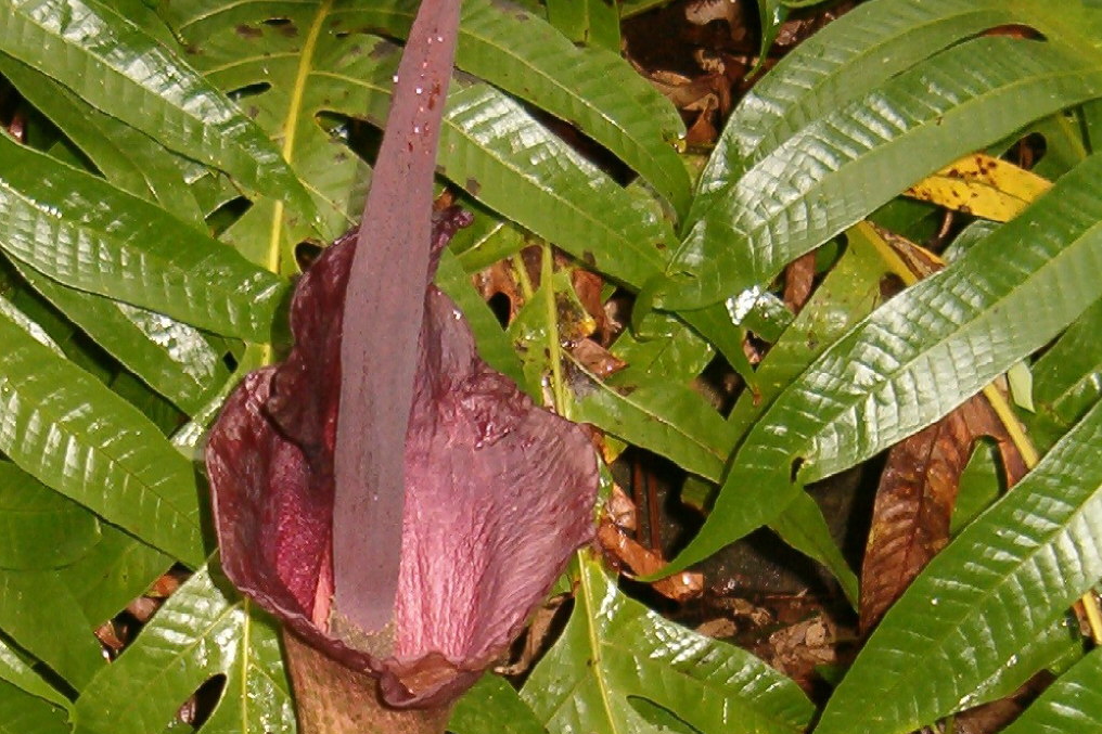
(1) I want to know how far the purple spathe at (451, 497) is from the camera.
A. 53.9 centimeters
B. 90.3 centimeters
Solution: B
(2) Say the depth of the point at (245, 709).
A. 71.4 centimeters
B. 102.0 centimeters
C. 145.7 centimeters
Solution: B
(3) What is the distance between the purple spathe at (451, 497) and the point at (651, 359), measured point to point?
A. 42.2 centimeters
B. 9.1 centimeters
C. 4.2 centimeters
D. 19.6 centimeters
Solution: D
